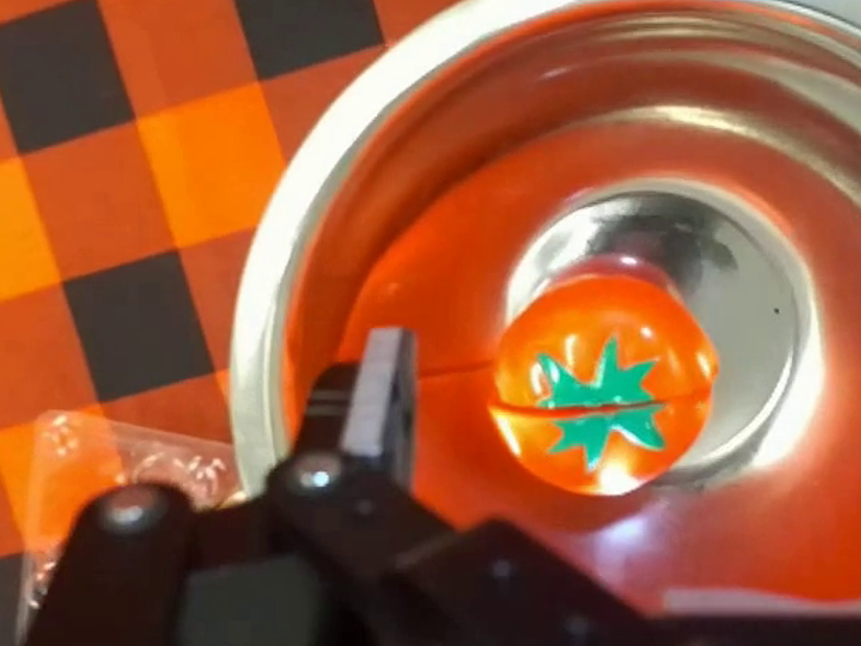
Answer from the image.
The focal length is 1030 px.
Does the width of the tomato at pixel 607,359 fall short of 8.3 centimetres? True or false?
True.
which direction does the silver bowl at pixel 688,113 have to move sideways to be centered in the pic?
Left.
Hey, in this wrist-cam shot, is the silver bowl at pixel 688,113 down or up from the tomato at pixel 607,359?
Up.
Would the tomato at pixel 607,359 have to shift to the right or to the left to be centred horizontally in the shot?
Left.
